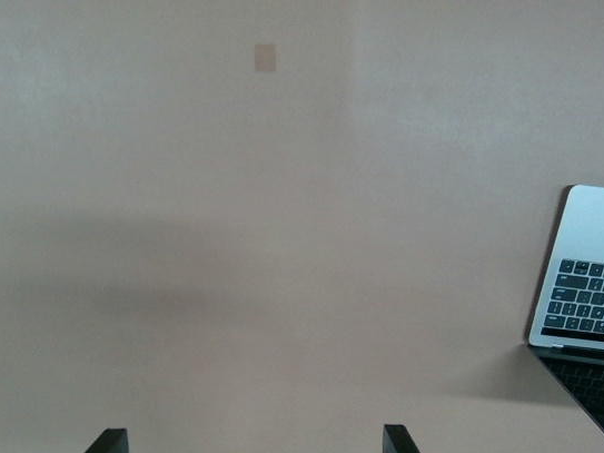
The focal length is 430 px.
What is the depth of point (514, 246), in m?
0.54
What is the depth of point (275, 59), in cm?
49.2
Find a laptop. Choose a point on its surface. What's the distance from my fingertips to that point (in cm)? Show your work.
Where the fingertips would meet: at (257, 435), depth ≈ 16.4 cm
Laptop: at (584, 323), depth ≈ 55.5 cm
Forward = object depth - fingertip depth = 55.5 - 16.4 = 39.1 cm
Right of the fingertips ≈ 40.0 cm
Down from the fingertips ≈ 0.4 cm
Distance = √(forward² + right² + down²) = √(39.1² + 40.0² + 0.4²) = 55.9 cm
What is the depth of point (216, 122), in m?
0.51
